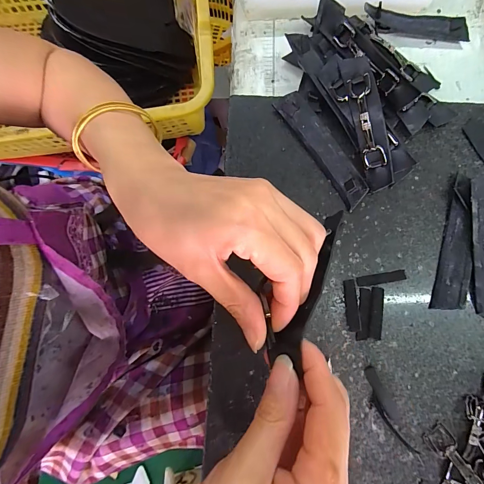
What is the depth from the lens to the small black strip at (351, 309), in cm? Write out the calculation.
Opposite edges: (349, 278), (354, 333)
Physical size across the line of sight ≈ 4.5 cm
Size in the image = sqrt((354 - 349)^2 + (333 - 278)^2) = 55 px
Focal length ≈ 300 px
Depth = focal length * physical size / size in the image = 300 * 4.5 / 55 = 24.5 cm
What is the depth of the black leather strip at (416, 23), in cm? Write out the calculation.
Opposite edges: (367, 17), (468, 31)
Physical size across the line of sight ≈ 10.7 cm
Size in the image = sqrt((468 - 367)^2 + (31 - 17)^2) = 102 px
Depth = focal length * physical size / size in the image = 300 * 10.7 / 102 = 31.5 cm
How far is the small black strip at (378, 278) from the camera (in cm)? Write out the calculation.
Opposite edges: (356, 283), (405, 274)
Physical size across the line of sight ≈ 4.1 cm
Size in the image = sqrt((405 - 356)^2 + (283 - 274)^2) = 50 px
Depth = focal length * physical size / size in the image = 300 * 4.1 / 50 = 24.6 cm
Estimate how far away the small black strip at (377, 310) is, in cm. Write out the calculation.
Opposite edges: (378, 286), (375, 341)
Physical size across the line of sight ≈ 4.4 cm
Size in the image = sqrt((378 - 375)^2 + (341 - 286)^2) = 55 px
Depth = focal length * physical size / size in the image = 300 * 4.4 / 55 = 24.0 cm
